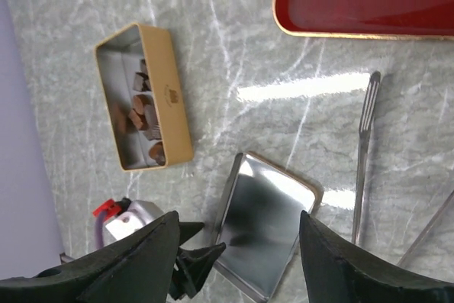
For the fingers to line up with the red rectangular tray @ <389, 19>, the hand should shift thirteen centimetres to the right.
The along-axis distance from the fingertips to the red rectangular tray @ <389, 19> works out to twenty centimetres.
